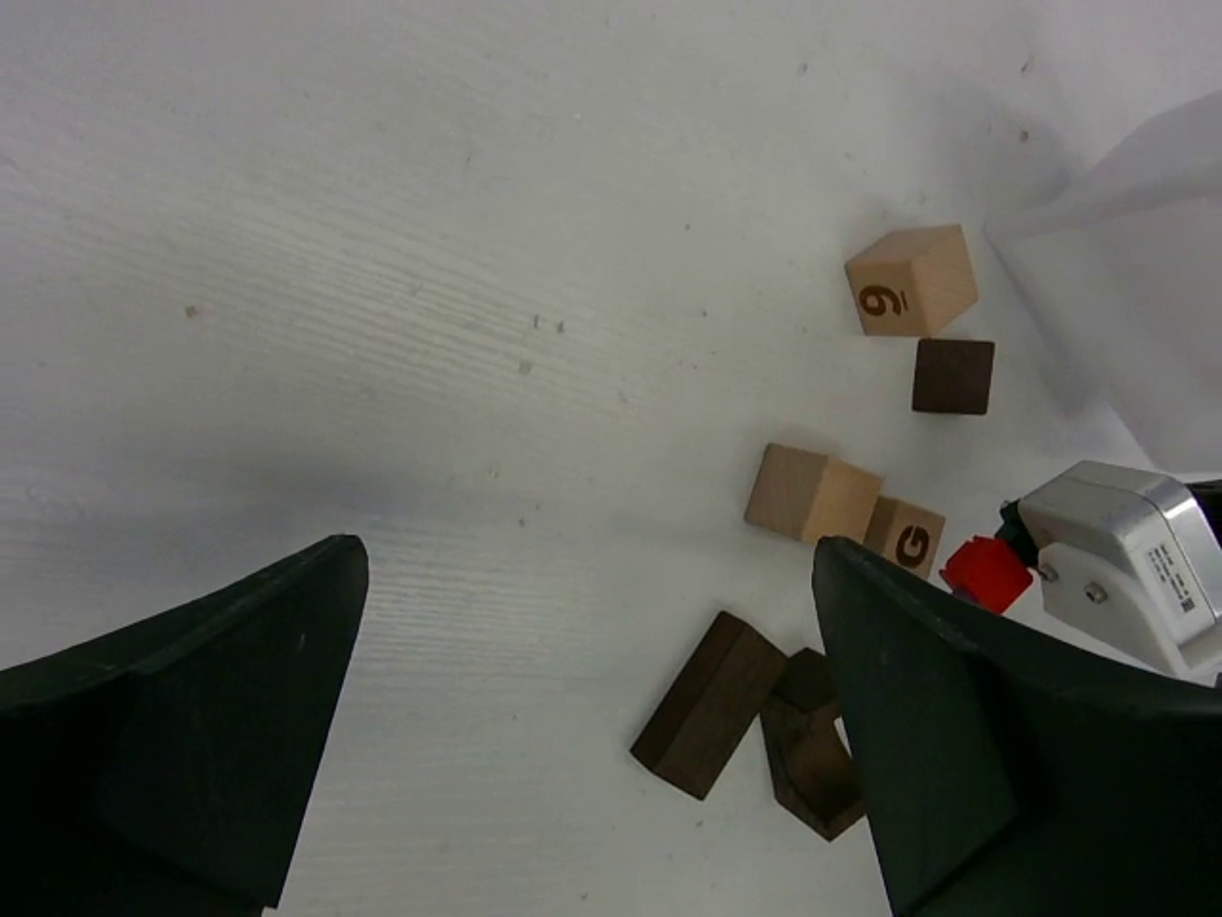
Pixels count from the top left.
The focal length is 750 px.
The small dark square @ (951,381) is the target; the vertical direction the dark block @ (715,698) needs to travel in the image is up.
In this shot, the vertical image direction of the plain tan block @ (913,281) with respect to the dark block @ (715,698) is up.
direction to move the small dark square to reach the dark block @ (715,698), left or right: left
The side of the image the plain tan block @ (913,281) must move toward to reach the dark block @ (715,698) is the left.
